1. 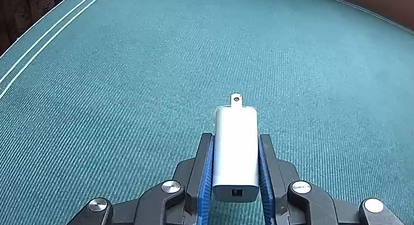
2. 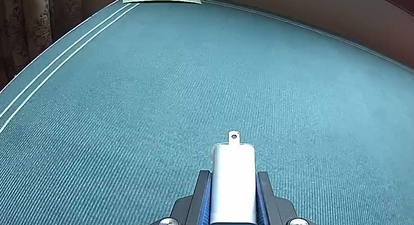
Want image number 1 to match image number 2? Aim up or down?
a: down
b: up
b
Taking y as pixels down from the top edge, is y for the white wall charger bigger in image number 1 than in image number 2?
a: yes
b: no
b
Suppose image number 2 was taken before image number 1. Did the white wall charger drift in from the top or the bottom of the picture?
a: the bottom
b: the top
a
